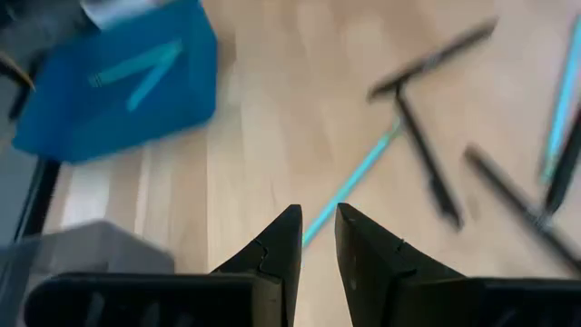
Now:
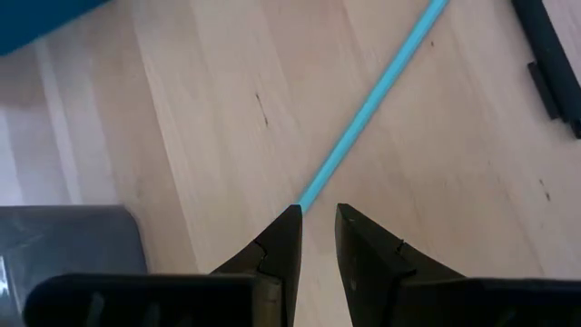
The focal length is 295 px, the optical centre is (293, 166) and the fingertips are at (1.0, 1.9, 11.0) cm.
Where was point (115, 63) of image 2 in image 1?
[190, 163]
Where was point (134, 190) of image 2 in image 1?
[178, 242]
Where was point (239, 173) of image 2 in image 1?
[251, 235]
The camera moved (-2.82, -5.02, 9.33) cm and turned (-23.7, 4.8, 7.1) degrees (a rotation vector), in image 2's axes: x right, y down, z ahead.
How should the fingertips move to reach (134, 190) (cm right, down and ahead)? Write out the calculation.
In image 1: (178, 242)
Lens distortion: small
Corrected for the turn = (178, 242) rotated by (23.7, -4.8, -7.1) degrees = (155, 134)
Shift in y = 134 - 190 = -56 px
Pixels from centre = 134 - 166 = -32 px
Depth = (focal length · move down - pixels from centre · move ahead) / shift = (295 · (-5.02) - (-32) · 9.33) / (-56) = (-1480.9 - (-298.56)) / (-56) = -1182.34 / (-56) = 21.1 cm
Right of the camera = (x - centre x) · depth / focal length = (134 - 293) · 21.1 / 295 = -11.4 cm
Down from the camera = (y - centre y) · depth / focal length = (190 - 166) · 21.1 / 295 = 1.7 cm
Offset = (right, down, depth) - fingertips = (-11.4, 1.7, 21.1) - (1.0, 1.9, 11.0) = (-12.4, -0.2, 10.1) cm
Is that point where the fingertips would close? no
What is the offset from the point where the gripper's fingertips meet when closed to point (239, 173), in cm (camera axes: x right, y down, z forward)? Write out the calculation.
In image 1: (251, 235)
Lens distortion: small
Corrected for the turn = (251, 235) rotated by (23.7, -4.8, -7.1) degrees = (227, 118)
Shift in y = 118 - 173 = -55 px
Pixels from centre = 118 - 166 = -48 px
Depth = (focal length · move down - pixels from centre · move ahead) / shift = (295 · (-5.02) - (-48) · 9.33) / (-55) = (-1480.9 - (-447.84)) / (-55) = -1033.06 / (-55) = 18.8 cm
Right of the camera = (x - centre x) · depth / focal length = (239 - 293) · 18.8 / 295 = -3.4 cm
Down from the camera = (y - centre y) · depth / focal length = (173 - 166) · 18.8 / 295 = 0.4 cm
Offset = (right, down, depth) - fingertips = (-3.4, 0.4, 18.8) - (1.0, 1.9, 11.0) = (-4.4, -1.5, 7.8) cm
Is that point where the fingertips would close? no
